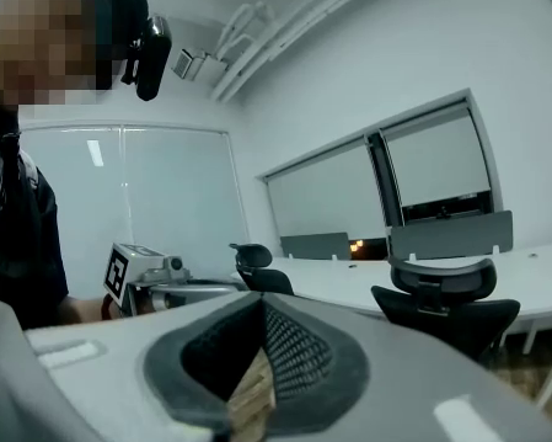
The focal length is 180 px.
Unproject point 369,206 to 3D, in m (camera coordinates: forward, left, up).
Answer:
(1.605, -0.848, 0.121)

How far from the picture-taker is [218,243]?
200.1 cm

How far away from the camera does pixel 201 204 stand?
190.0 cm

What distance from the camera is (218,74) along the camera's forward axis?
1855 millimetres

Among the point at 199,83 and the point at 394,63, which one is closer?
the point at 394,63

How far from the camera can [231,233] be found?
2125 mm

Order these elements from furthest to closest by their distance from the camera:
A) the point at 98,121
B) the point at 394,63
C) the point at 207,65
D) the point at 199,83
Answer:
the point at 199,83 > the point at 207,65 > the point at 98,121 > the point at 394,63

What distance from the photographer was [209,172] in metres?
1.986

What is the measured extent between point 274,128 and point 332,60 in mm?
967

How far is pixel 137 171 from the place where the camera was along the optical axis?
1.468 m

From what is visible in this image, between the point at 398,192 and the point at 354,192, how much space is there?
1.300 feet

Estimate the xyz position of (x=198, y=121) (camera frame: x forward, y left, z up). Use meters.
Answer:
(1.910, 0.918, 1.179)

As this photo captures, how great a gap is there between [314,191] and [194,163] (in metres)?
1.357

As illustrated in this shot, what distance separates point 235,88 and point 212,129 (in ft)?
1.992

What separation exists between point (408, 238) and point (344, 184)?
769 millimetres

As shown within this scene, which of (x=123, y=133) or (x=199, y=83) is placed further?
(x=199, y=83)

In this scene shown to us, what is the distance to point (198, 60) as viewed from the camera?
1.586 metres

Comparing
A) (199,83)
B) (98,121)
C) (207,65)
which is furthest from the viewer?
(199,83)

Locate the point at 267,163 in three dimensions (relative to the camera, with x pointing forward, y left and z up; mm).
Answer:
(2222, 102, 713)

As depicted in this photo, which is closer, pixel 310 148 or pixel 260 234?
pixel 310 148

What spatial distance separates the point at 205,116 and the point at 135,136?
0.881 meters

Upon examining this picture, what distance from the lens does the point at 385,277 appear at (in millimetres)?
1161

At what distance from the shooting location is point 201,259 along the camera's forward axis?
1.851 metres
